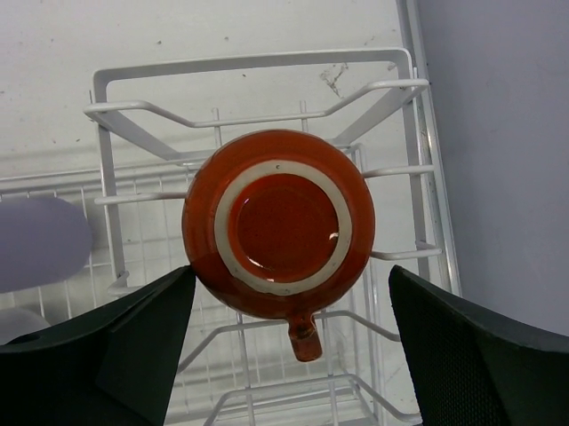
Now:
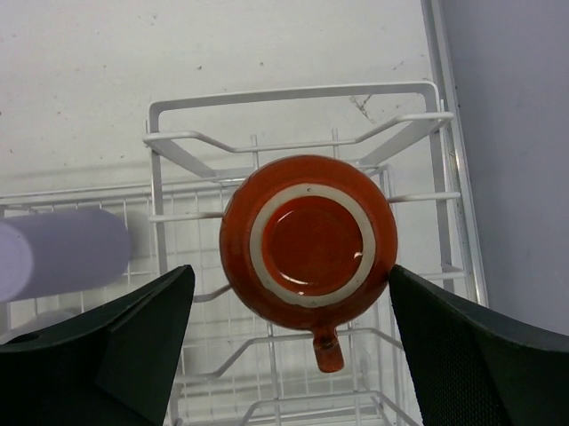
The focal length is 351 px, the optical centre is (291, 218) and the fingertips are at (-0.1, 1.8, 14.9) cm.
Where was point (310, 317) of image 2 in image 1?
[284, 305]
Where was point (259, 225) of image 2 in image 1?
[224, 208]
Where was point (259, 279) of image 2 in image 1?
[226, 267]
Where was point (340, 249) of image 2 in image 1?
[314, 231]
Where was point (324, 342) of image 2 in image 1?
[300, 331]
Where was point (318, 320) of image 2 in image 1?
[293, 309]
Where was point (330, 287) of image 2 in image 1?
[304, 273]
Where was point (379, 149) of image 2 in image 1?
[350, 127]
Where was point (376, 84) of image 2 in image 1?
[347, 51]
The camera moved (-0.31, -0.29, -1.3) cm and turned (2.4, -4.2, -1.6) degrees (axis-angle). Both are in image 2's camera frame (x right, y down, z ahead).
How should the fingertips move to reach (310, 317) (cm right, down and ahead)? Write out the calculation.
In image 1: (284, 305)
Lens distortion: small
Without the rotation = (284, 305) rotated by (-2.4, 4.2, 1.6) degrees = (307, 321)
Disparity in y = 321 − 317 = 4 px, too small to triangulate
Estimated depth ≈ 14.8 cm
Right of the camera = (x − centre x) × depth ÷ focal length = (310 − 291) × 14.8 ÷ 351 = 0.8 cm
Down from the camera = (y − centre y) × depth ÷ focal length = (317 − 218) × 14.8 ÷ 351 = 4.2 cm
Offset = (right, down, depth) − fingertips = (0.8, 4.2, 14.8) − (-0.1, 1.8, 14.9) = (0.9, 2.4, -0.1) cm
If I closed now, would that point be between the fingertips? maybe
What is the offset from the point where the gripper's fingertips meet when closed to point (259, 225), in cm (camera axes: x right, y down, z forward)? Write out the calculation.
In image 1: (224, 208)
Lens distortion: small
Without the rotation = (224, 208) rotated by (-2.4, 4.2, 1.6) degrees = (250, 221)
Disparity in x = 250 − 259 = -9 px, too small to triangulate
Estimated depth ≈ 14.4 cm
Right of the camera = (x − centre x) × depth ÷ focal length = (259 − 291) × 14.4 ÷ 351 = -1.3 cm
Down from the camera = (y − centre y) × depth ÷ focal length = (225 − 218) × 14.4 ÷ 351 = 0.3 cm
Offset = (right, down, depth) − fingertips = (-1.3, 0.3, 14.4) − (-0.1, 1.8, 14.9) = (-1.2, -1.5, -0.5) cm
If I closed now, would that point be between the fingertips? maybe
